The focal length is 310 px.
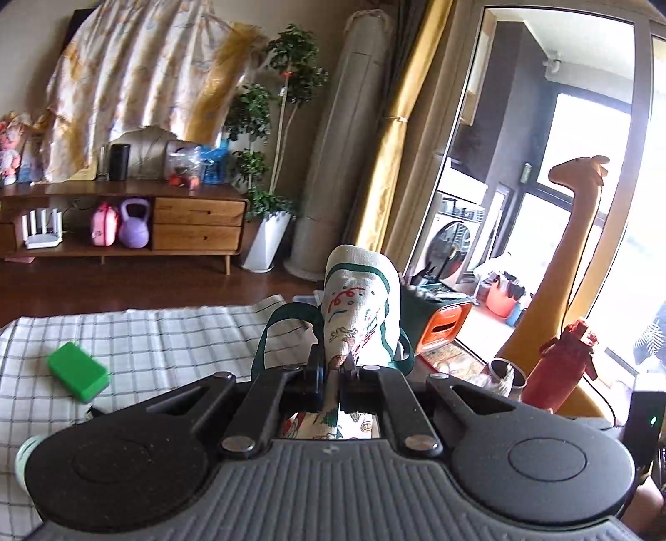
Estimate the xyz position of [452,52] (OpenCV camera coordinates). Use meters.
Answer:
(0.710, -1.306, 1.366)

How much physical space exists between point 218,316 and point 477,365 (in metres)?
0.62

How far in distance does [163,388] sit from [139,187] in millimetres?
1407

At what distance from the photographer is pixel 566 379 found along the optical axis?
1.441ft

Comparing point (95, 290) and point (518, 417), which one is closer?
point (518, 417)

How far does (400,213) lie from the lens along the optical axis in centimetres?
180.7

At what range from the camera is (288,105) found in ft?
5.31

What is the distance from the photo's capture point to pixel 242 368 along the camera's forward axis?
520 mm

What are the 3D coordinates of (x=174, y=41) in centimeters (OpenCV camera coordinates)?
(-83.5, -126.1, 115.7)

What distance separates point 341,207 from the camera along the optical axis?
1.85 m

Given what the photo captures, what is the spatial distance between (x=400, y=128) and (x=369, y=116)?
0.662 ft

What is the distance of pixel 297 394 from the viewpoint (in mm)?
91

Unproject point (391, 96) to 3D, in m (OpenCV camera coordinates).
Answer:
(0.341, -1.009, 1.518)

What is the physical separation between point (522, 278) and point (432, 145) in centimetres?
174.0

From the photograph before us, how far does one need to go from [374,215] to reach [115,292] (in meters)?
1.48

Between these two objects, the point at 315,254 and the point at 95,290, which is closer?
the point at 95,290

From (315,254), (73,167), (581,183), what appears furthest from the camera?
(315,254)

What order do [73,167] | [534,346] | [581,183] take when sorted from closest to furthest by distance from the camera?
[581,183]
[534,346]
[73,167]

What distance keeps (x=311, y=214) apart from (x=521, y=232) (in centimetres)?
214.7

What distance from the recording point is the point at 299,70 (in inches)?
58.15

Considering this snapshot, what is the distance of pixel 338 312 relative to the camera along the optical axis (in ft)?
0.46

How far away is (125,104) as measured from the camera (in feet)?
3.89

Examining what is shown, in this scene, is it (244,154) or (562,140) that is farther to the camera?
(562,140)
